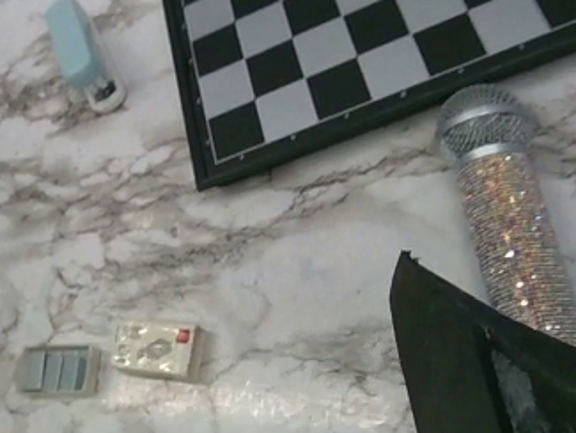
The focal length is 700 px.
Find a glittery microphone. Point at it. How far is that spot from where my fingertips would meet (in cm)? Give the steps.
Where the fingertips would meet: at (190, 282), depth ≈ 14.9 cm
Glittery microphone: at (488, 128), depth ≈ 36.2 cm
Forward = object depth - fingertip depth = 36.2 - 14.9 = 21.3 cm
Right of the fingertips ≈ 14.6 cm
Down from the fingertips ≈ -5.2 cm
Straight-line distance = √(forward² + right² + down²) = √(21.3² + 14.6² + (-5.2)²) = 26.3 cm
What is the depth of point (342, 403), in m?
0.38
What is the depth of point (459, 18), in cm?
42.4
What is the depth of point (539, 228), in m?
0.34
